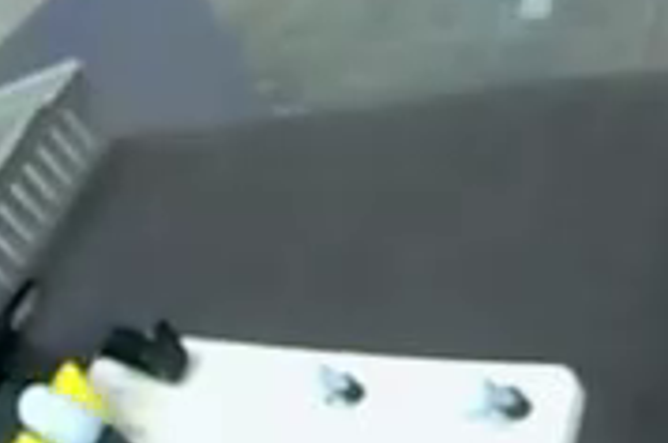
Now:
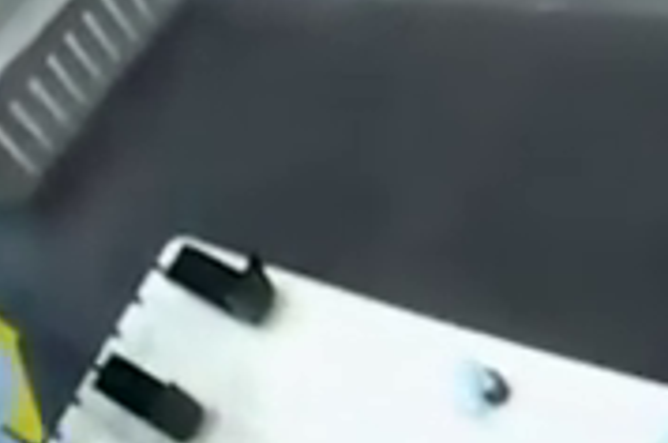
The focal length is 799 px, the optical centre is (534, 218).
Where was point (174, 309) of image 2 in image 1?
[112, 380]
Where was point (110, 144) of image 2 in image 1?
[57, 272]
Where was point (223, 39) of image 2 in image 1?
[146, 166]
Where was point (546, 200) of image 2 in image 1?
[390, 245]
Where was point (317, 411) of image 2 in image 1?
[223, 435]
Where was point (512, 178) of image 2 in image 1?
[364, 233]
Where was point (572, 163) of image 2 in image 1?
[410, 213]
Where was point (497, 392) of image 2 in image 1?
[351, 389]
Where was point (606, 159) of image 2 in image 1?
[435, 204]
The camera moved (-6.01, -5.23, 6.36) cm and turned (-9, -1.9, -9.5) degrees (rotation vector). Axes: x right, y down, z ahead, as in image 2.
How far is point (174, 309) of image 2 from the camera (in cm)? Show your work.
Same point in image 1: (112, 380)
Lens distortion: too large to triangulate
Depth ≈ 34.6 cm
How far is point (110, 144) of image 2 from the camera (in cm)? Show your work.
Same point in image 1: (57, 272)
Lens distortion: too large to triangulate
Depth ≈ 45.6 cm
